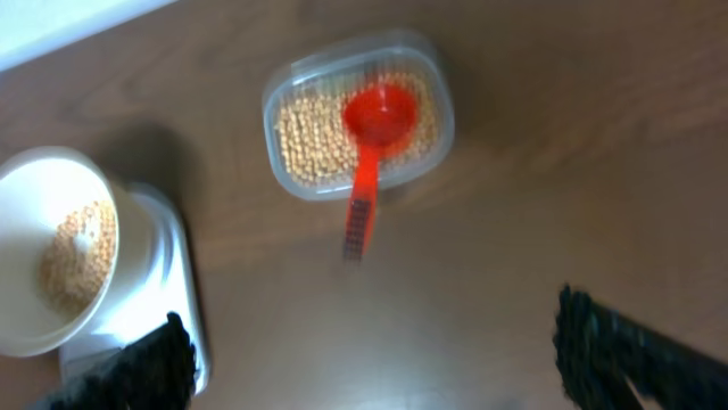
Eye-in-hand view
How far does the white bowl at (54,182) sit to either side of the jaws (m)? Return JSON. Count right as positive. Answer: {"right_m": -0.298}
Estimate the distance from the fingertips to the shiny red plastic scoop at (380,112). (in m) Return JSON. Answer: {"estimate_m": 0.270}
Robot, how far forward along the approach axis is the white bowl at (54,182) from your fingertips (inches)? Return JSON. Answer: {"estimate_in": 10.0}
